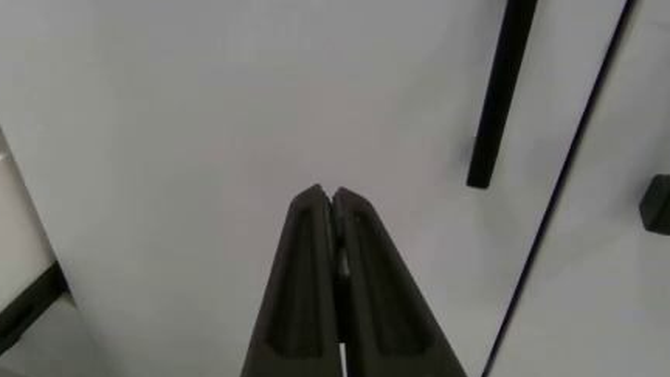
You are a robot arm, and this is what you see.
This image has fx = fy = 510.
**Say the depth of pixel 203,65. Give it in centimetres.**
28.0 cm

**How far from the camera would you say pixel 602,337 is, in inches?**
12.3 in

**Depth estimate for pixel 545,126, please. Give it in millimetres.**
248 mm

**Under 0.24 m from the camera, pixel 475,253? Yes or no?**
no

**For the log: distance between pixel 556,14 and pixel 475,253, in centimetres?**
13.9 cm

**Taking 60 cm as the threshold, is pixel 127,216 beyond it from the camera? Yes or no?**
no

